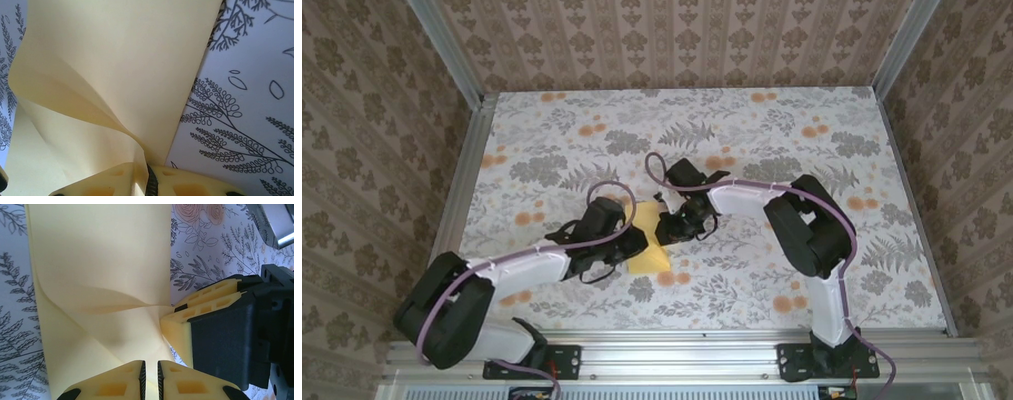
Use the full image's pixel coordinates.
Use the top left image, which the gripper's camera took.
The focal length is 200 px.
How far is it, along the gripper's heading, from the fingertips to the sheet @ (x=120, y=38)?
About 1.1cm along the axis.
